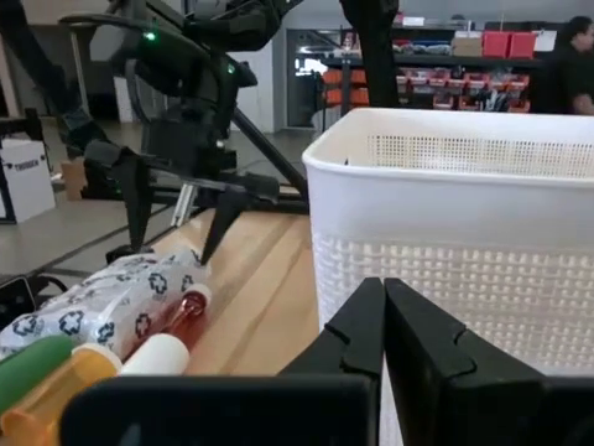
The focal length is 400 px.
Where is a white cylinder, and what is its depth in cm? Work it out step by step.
Position in the image: (161, 358)
Endpoints: (133, 354), (188, 354)
Span in the image = 188 − 133 = 55 px
Physical span ≈ 4.3 cm
Distance = focal length × physical span / span in the image = 400 × 4.3 / 55 = 31.3 cm
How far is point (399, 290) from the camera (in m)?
0.09
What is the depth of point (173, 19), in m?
0.36
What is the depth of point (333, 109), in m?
2.63
